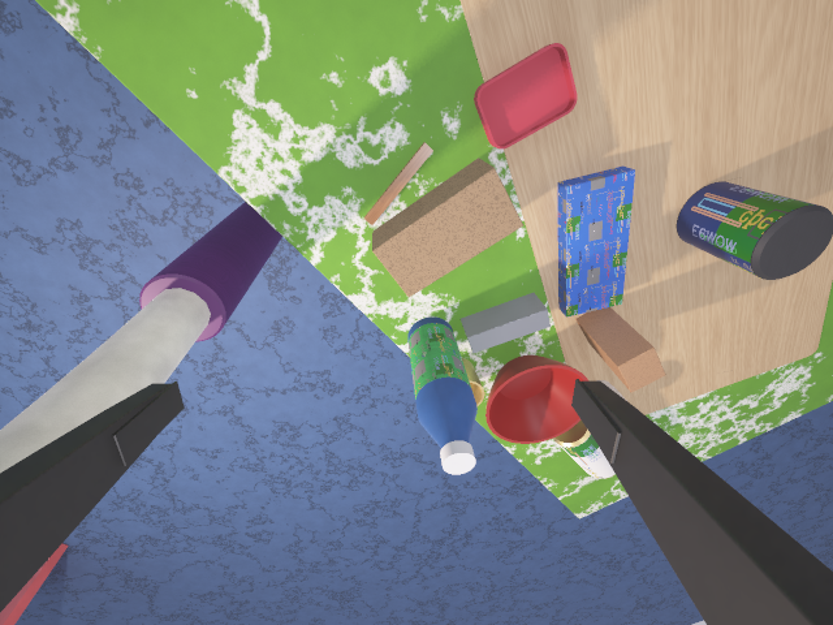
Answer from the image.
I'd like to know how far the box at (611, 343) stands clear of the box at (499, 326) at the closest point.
6.0 centimetres

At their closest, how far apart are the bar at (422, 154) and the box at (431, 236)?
0.7 centimetres

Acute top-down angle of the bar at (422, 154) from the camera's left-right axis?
49°

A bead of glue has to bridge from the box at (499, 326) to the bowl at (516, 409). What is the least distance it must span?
4.3 centimetres

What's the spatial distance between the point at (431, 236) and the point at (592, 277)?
21.7 centimetres

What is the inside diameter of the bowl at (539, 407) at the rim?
13.8 centimetres

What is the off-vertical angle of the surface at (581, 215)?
90°

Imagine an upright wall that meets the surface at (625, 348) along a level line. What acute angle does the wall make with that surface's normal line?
90°

